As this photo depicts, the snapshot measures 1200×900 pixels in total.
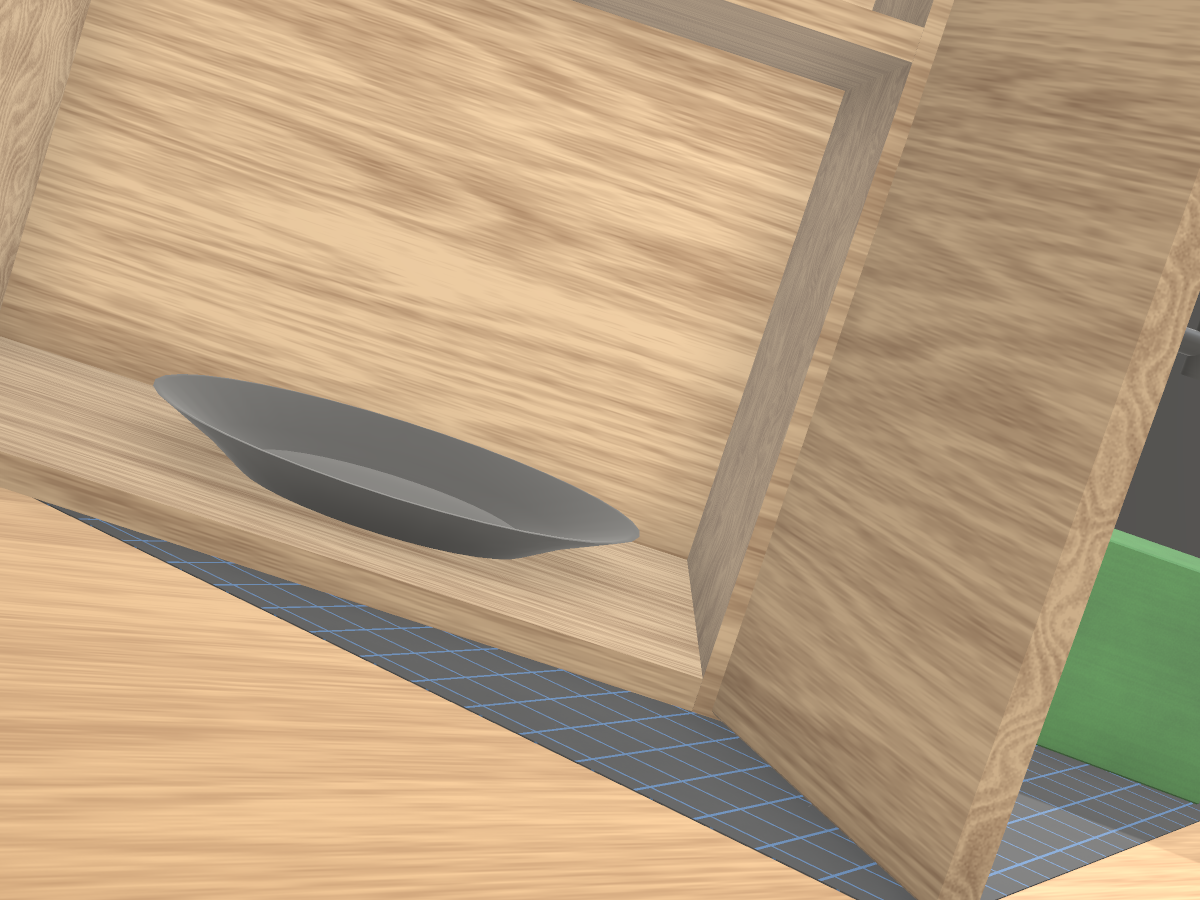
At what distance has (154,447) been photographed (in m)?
0.922

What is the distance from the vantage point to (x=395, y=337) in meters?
1.070

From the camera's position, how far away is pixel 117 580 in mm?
744

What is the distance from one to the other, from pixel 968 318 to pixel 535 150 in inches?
14.94

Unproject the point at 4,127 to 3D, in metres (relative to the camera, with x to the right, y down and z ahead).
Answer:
(-0.263, -0.142, 0.980)

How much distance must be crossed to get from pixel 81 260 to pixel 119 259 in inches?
0.72

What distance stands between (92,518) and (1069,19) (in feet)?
1.278

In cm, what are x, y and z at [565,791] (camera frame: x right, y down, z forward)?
(-1.0, 10.3, 67.0)

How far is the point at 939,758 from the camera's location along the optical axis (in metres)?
0.674

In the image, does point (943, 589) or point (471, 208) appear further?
point (471, 208)

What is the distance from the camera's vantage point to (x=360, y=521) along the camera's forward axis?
2.916ft

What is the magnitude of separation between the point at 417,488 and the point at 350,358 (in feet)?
0.318

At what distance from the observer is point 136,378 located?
3.527 ft

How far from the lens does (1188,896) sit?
795mm

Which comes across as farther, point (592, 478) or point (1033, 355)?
point (592, 478)

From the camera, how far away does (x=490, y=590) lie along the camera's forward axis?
0.857 metres

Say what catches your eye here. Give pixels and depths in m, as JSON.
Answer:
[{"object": "plate", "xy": [393, 472], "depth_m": 1.023}]

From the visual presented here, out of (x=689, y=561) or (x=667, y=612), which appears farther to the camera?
(x=689, y=561)
